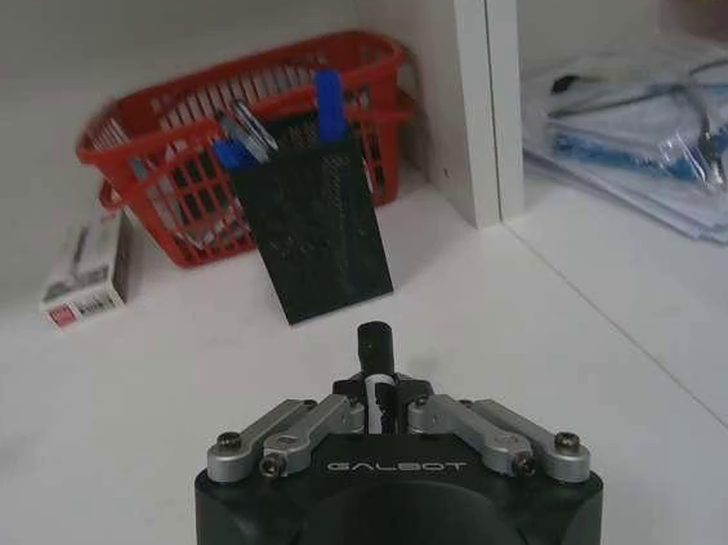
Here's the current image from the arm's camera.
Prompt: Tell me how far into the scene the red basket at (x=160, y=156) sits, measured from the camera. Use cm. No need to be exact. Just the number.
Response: 34

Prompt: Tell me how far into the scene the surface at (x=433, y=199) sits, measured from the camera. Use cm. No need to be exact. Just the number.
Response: 42

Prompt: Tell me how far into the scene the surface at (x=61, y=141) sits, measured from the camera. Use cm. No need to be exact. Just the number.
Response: 48

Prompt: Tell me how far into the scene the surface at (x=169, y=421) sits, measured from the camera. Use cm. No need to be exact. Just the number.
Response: 28

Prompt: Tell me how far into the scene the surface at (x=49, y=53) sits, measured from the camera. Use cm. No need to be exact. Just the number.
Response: 44

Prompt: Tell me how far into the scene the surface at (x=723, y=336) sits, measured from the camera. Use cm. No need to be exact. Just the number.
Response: 24

